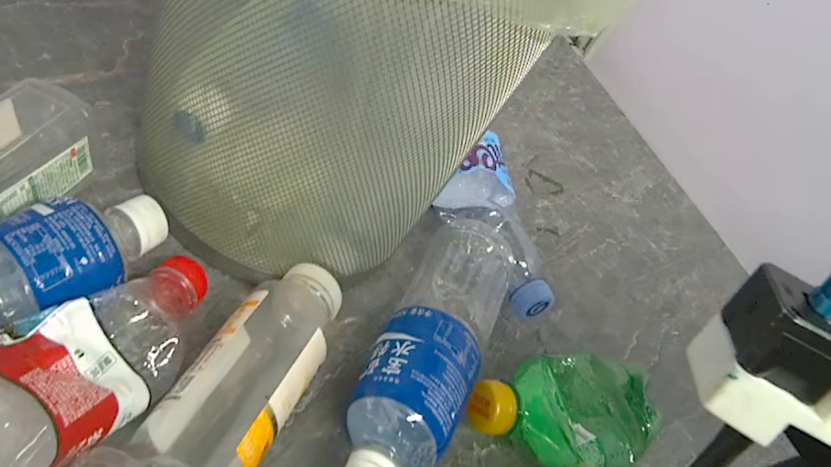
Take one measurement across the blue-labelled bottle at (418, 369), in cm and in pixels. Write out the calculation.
Actual size ≈ 6.2 cm
Edge pixels: (372, 350), (470, 391)
Size in pixels = √((470 − 372)² + (391 − 350)²) = 106 px
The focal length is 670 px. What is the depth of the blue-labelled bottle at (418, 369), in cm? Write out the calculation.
Distance = focal length × actual size ÷ size in pixels = 670 × 6.2 ÷ 106 = 39.2 cm
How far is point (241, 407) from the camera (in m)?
0.334
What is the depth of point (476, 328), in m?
0.443
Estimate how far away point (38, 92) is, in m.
0.402
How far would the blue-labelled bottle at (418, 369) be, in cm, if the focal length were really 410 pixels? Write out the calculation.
Distance = focal length × actual size ÷ size in pixels = 410 × 6.2 ÷ 106 = 24.0 cm
